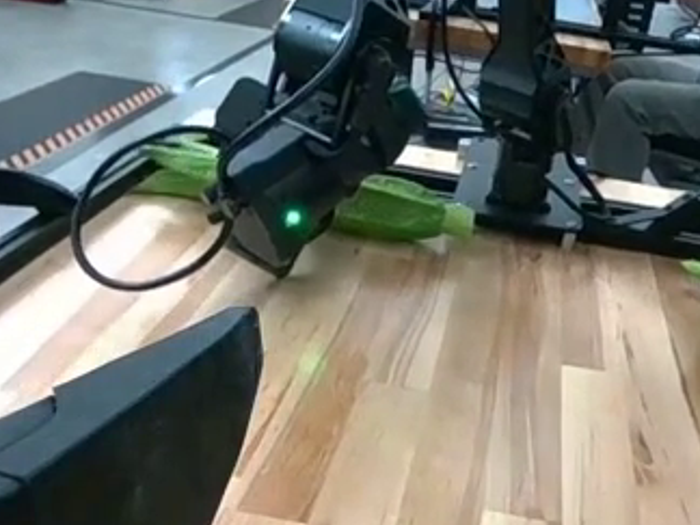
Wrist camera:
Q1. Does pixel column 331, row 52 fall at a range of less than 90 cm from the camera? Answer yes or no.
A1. Yes.

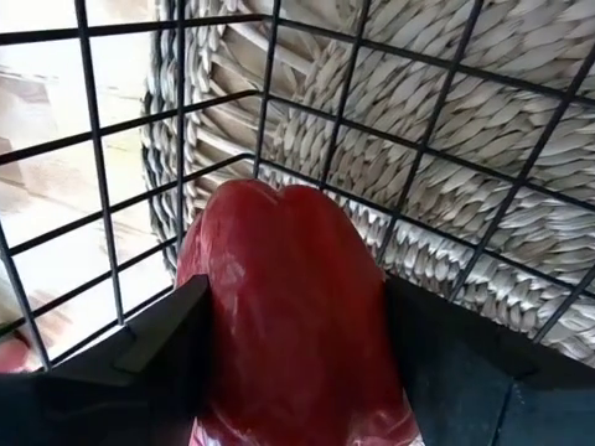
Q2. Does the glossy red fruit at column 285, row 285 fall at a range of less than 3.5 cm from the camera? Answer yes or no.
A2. No.

